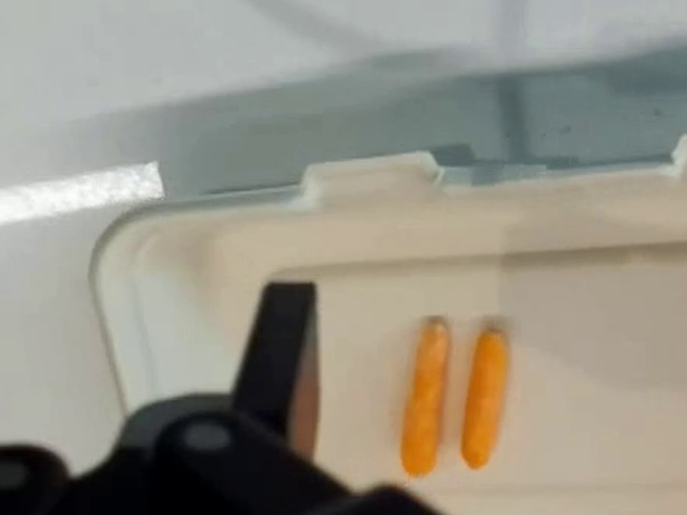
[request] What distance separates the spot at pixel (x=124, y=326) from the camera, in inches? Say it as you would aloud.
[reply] Twelve inches
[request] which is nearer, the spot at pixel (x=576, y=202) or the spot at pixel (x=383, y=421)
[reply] The spot at pixel (x=576, y=202)
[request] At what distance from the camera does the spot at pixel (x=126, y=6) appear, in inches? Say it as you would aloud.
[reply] Eleven inches
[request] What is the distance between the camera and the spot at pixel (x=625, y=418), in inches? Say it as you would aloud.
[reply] Twelve inches
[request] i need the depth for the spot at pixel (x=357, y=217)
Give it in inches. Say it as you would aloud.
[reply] Eleven inches
